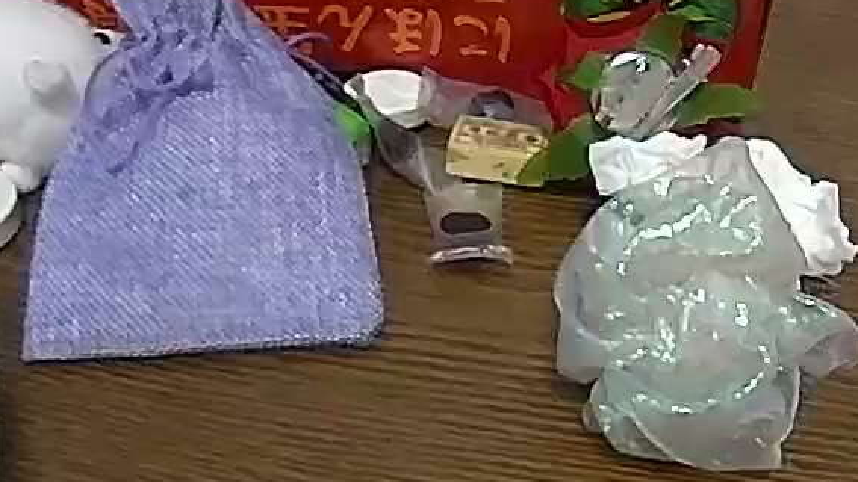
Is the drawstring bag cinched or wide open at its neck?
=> Cinched at the neck
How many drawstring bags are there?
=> Just one
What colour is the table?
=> The table is brown.
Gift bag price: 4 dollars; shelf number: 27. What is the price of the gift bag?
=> 4 dollars
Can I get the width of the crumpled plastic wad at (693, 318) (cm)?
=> 5.9 cm.
